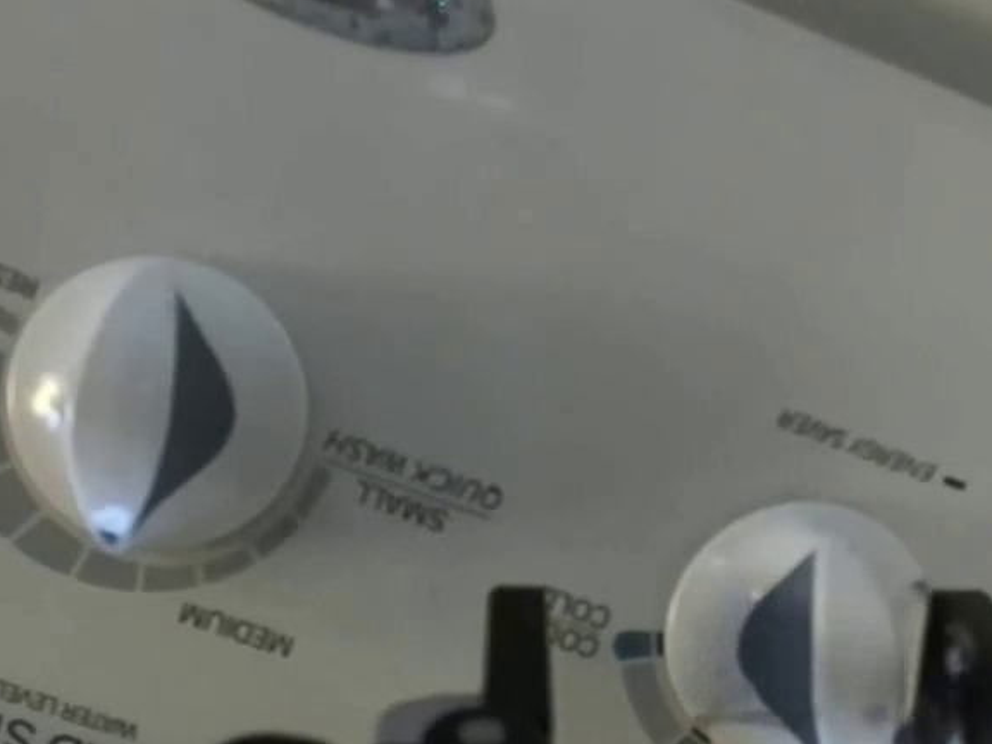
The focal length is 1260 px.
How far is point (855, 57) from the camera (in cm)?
18.4
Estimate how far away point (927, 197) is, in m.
0.18
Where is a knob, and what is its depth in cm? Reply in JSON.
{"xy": [157, 383], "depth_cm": 14.9}
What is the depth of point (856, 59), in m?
0.18
